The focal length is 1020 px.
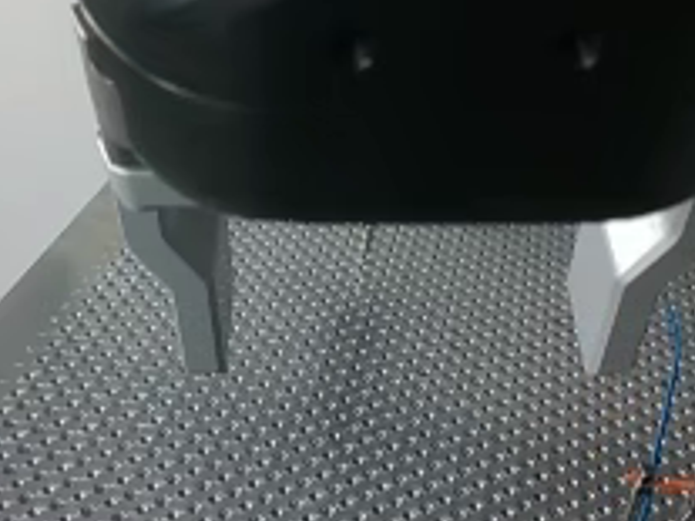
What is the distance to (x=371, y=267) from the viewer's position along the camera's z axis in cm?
87.8

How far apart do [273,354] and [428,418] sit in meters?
0.128

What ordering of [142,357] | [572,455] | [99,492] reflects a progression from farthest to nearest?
[142,357], [572,455], [99,492]

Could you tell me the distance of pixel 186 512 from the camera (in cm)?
61.6

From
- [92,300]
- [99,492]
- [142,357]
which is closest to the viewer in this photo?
[99,492]

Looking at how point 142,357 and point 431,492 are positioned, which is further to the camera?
point 142,357

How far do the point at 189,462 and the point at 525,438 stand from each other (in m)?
0.230

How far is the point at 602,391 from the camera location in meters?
0.756

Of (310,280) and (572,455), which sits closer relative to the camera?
(572,455)

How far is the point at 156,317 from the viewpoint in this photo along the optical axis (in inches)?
30.89

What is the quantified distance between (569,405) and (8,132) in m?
1.261

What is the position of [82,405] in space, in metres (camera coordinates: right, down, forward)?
(-0.181, 0.099, 0.690)

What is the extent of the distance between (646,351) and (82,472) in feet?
1.442

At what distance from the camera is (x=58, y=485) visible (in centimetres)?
62.4

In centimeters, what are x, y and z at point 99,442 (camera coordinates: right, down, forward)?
(-16.3, 11.9, 66.1)

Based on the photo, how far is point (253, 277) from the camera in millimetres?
848

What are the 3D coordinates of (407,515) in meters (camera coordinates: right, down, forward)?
(0.038, 0.159, 0.629)

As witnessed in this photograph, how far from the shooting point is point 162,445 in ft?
2.180

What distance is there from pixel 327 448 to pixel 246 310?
6.67 inches

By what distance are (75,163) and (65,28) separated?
232 mm

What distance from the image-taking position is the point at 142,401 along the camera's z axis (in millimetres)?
700

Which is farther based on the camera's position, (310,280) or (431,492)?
(310,280)

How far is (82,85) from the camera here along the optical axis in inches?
64.69
